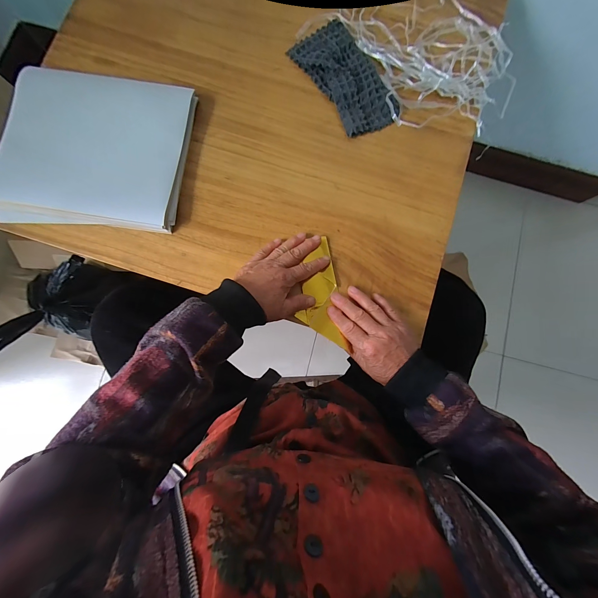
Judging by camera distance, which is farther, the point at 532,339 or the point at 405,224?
the point at 532,339

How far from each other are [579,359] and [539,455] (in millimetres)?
1214

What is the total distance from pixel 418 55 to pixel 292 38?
199 mm

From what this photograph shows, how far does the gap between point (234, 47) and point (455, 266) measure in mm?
816

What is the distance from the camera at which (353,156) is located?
0.404m

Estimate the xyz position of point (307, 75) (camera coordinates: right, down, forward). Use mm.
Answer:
(14, -351, 415)

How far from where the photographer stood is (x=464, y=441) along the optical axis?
287 millimetres

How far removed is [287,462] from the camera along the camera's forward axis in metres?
0.229

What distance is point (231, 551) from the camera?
150mm

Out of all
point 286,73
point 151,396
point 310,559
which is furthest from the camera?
point 286,73

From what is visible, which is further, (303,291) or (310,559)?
(303,291)

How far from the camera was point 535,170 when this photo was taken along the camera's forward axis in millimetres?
858

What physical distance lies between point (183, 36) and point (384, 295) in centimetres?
51.3

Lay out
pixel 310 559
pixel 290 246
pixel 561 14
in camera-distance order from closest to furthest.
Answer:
pixel 310 559 → pixel 290 246 → pixel 561 14

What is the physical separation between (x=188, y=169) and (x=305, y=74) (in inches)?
9.35

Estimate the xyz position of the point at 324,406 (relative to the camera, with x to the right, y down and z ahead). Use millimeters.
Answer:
(32, 133, 328)

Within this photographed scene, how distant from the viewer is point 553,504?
232 mm

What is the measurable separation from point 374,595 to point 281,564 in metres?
0.057

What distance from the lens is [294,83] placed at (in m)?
0.412

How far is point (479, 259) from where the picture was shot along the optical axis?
3.466 feet

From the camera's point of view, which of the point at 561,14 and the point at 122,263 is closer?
the point at 122,263

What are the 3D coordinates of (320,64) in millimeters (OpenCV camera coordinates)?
(33, -355, 399)

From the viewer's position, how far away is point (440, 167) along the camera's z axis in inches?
16.08
